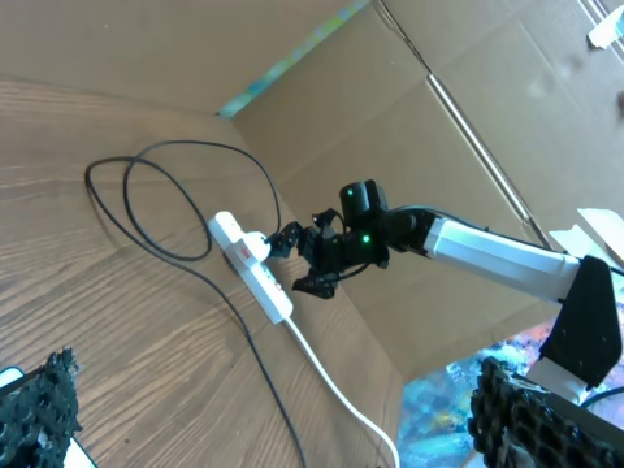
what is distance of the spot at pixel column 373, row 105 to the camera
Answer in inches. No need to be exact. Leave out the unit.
39
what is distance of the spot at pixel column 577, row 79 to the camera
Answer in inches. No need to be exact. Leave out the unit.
35
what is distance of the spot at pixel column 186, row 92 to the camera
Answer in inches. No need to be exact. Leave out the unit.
32
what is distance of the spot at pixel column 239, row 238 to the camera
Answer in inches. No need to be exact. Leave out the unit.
27
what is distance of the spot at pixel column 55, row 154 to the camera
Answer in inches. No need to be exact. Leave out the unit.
19
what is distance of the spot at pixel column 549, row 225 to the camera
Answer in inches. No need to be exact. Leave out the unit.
38
